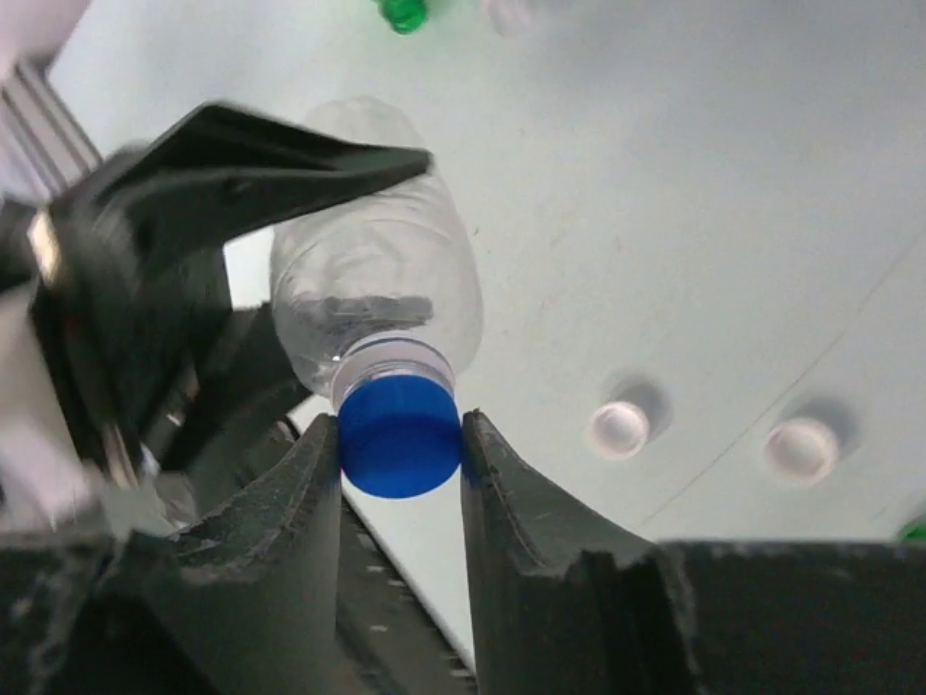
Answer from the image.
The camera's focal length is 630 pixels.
From fingertips to the white cap near [619, 427], what's the distance? Tell me briefly. The straight-line distance between the gripper tips and the white cap near [619, 427] is 24.0 cm.
From fingertips to the blue cap near [398, 419], what's the distance? Tell me briefly. The straight-line distance between the gripper tips and the blue cap near [398, 419] is 1.6 cm.
